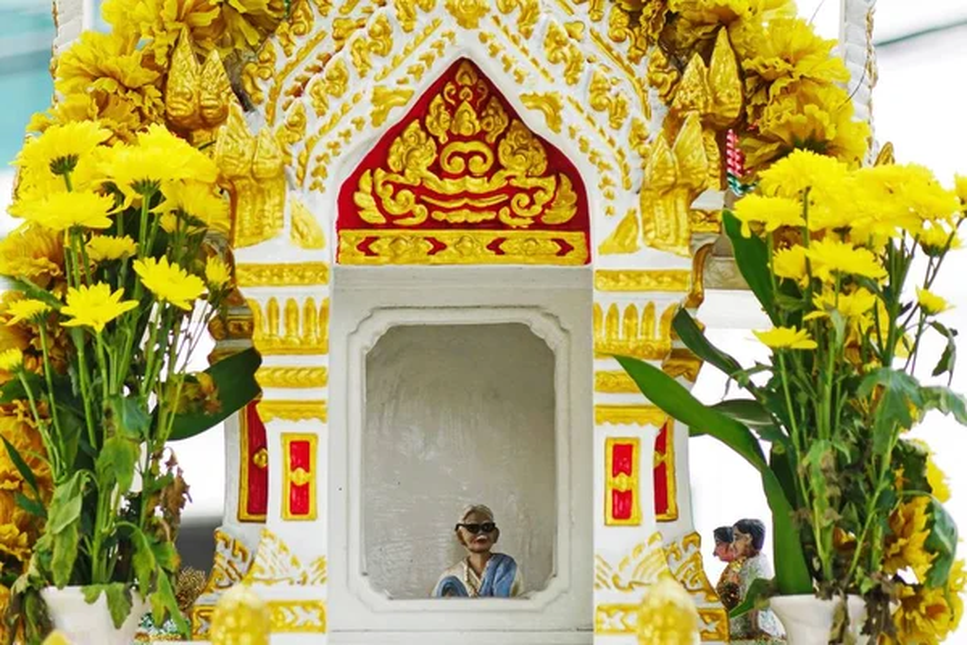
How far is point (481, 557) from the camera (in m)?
4.770
